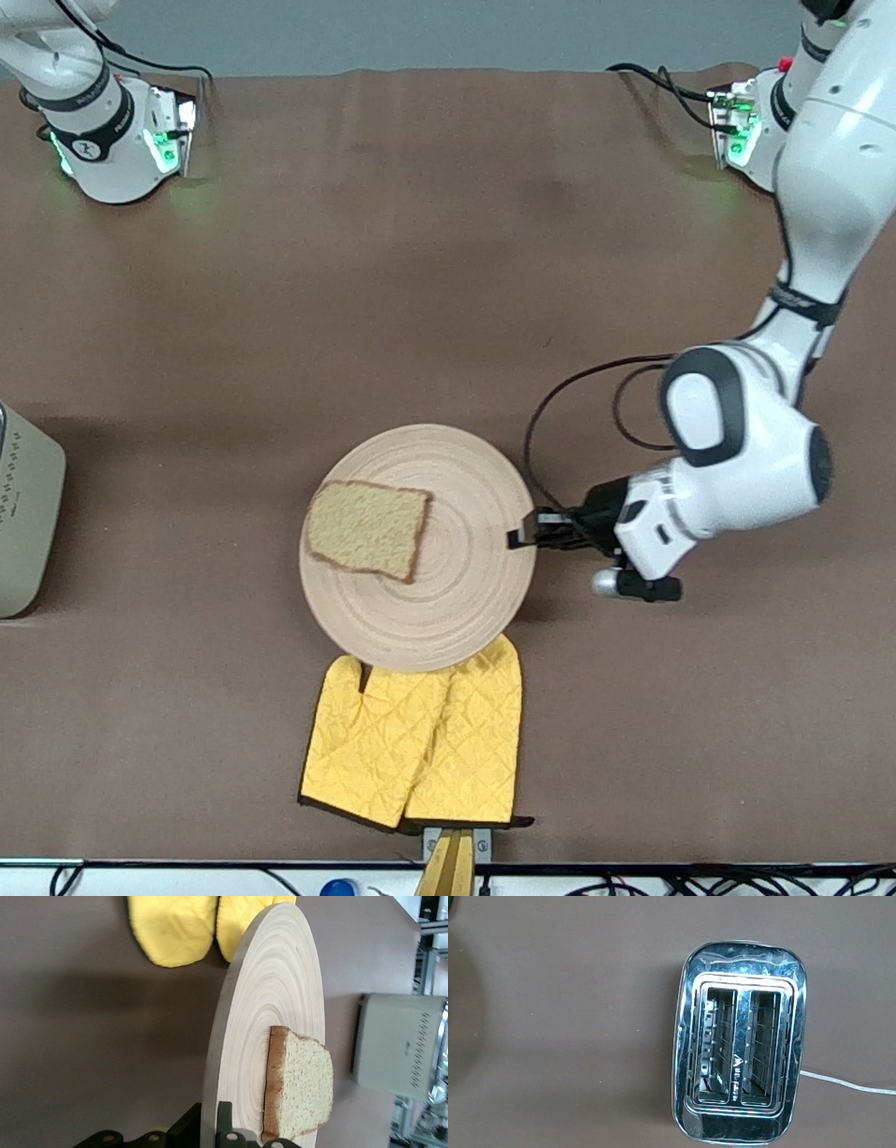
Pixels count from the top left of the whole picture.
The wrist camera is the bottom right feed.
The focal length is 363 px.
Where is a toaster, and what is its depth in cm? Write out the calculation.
Position in the image: (739, 1056)
Edges: (730, 1144), (746, 942)
Span in the image = sqrt((746 - 730)**2 + (1144 - 942)**2) = 203 px
Actual span ~ 24.4 cm
Distance = focal length * actual span / span in the image = 363 * 24.4 / 203 = 43.6 cm
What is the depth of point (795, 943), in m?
0.599
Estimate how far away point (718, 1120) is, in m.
0.441
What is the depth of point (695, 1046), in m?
0.436
